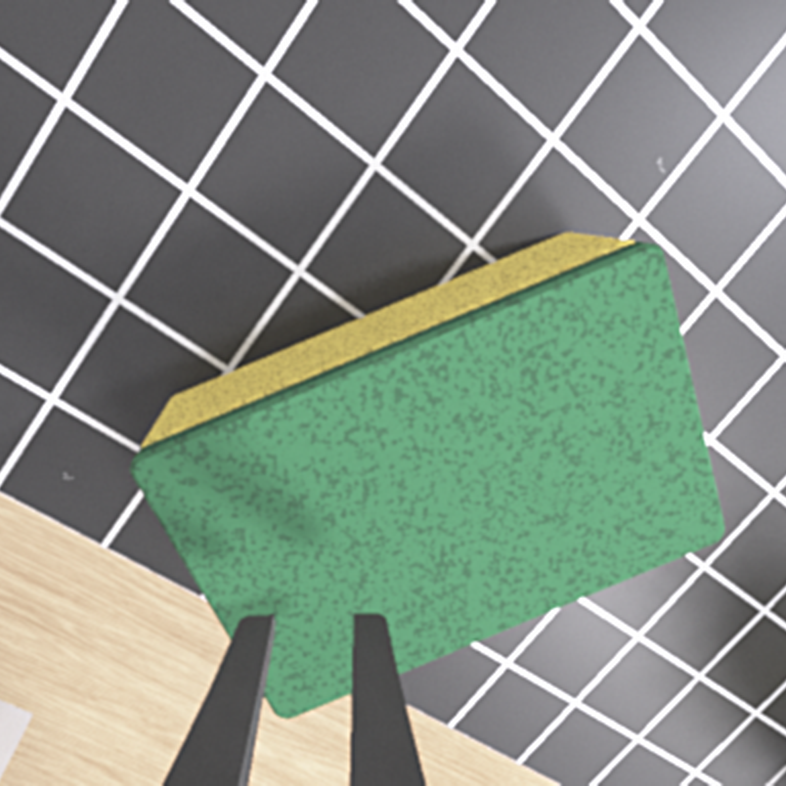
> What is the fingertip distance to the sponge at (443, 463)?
about 1.5 inches
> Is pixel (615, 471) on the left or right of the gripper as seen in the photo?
right
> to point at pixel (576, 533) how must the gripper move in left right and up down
2.2 inches right and 0.2 inches up
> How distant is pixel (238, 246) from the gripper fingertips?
about 3.3 inches
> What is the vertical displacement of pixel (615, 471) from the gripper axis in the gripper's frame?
0.8 inches up
